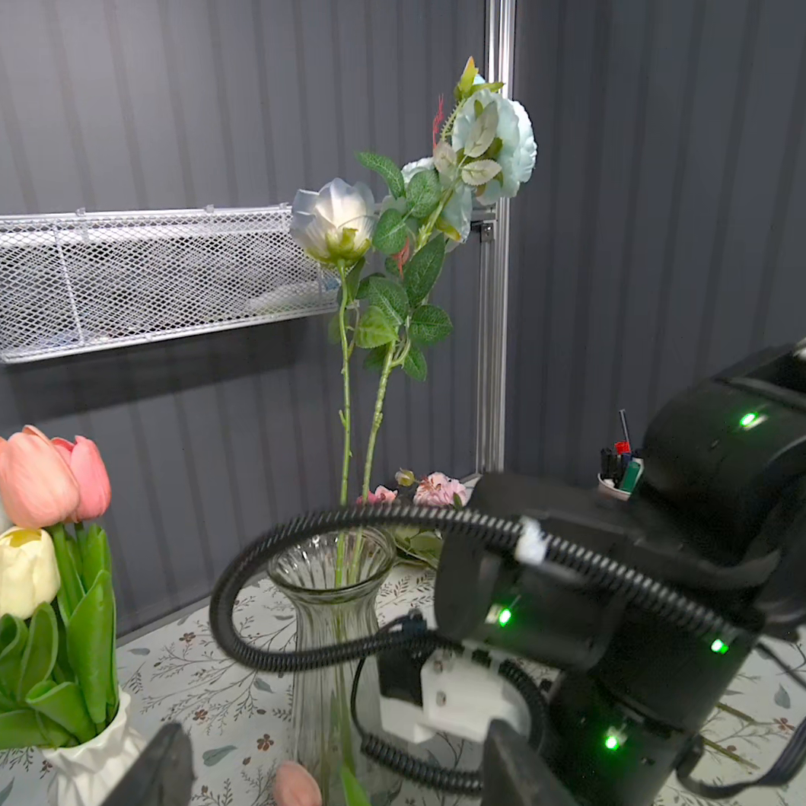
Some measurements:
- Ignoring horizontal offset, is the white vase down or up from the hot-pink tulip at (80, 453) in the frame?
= down
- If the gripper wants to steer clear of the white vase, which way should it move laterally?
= right
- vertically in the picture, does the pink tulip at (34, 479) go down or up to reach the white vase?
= down
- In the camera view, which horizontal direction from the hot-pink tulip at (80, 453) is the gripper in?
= right
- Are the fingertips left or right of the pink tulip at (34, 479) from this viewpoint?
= right
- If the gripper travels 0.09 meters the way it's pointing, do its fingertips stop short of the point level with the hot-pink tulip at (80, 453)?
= yes
